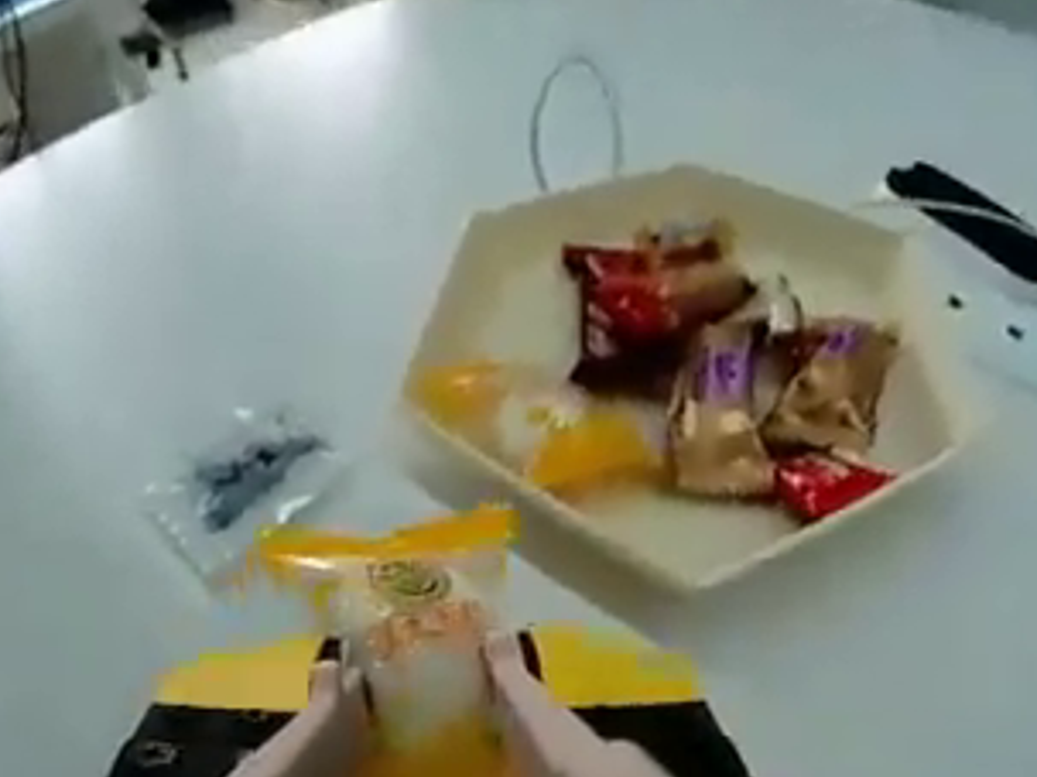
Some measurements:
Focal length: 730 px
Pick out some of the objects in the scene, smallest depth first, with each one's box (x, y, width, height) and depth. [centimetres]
red wrapped snack: [773, 452, 120, 72], 18.8 cm
brown wrapped snack: [667, 322, 106, 178], 21.3 cm
clear plastic packet: [414, 363, 250, 130], 21.8 cm
brown wrapped snack: [760, 318, 140, 137], 22.1 cm
clear plastic packet: [144, 407, 198, 178], 24.7 cm
red wrapped snack: [585, 274, 96, 72], 25.2 cm
red wrapped snack: [568, 291, 113, 106], 25.6 cm
beige hexagonal tray: [404, 168, 575, 424], 31.3 cm

